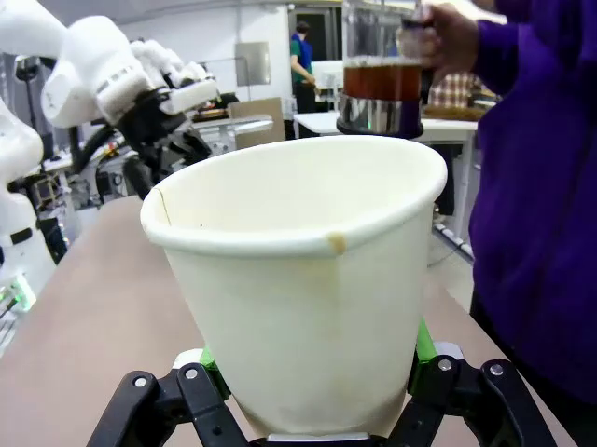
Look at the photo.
Prompt: which one closer to camera, the spot at pixel 563,275 or the spot at pixel 31,135?
Response: The spot at pixel 563,275

Prompt: Is the spot at pixel 48,370 farther from the camera than the spot at pixel 26,71? True or false?
Response: False

Prompt: Along the viewing direction, how far away is the spot at pixel 121,327? A rough figure will do.
Response: 37 centimetres

Prompt: The spot at pixel 34,54 vs the spot at pixel 11,232, which is nearer the lens?
Response: The spot at pixel 34,54

Prompt: I'm wondering how far the spot at pixel 563,275 is from the spot at pixel 26,71. A rough figure will do.
Response: 247 centimetres

